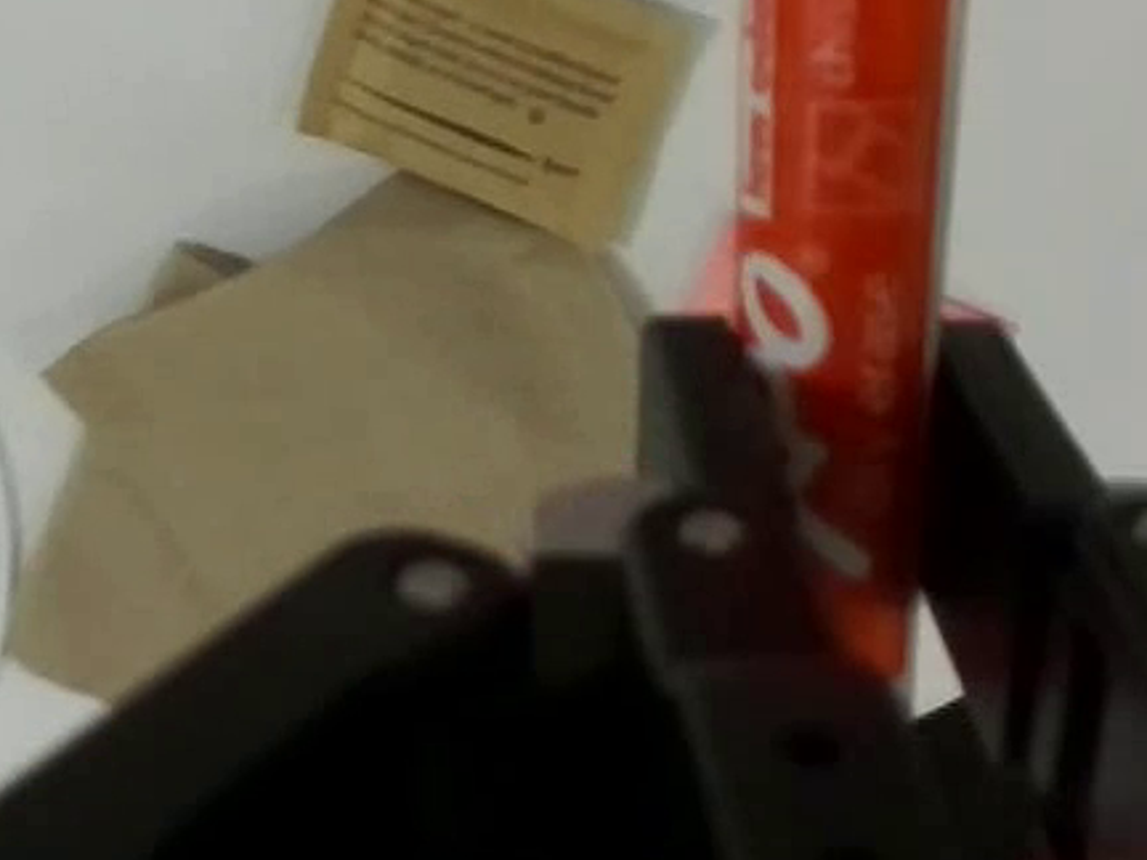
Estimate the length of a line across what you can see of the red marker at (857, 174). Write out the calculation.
Real size ≈ 1.5 cm
Opposite edges: (739, 172), (943, 177)
Size in pixels = sqrt((943 - 739)^2 + (177 - 172)^2) = 204 px
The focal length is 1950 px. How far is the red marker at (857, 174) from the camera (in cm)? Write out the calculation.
Distance = focal length * real size / size in pixels = 1950 * 1.5 / 204 = 14.3 cm
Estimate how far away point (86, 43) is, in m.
0.365
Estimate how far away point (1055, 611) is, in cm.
12.6
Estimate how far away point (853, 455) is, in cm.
15.0
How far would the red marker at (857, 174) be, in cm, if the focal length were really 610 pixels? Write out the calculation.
Distance = focal length * real size / size in pixels = 610 * 1.5 / 204 = 4.5 cm
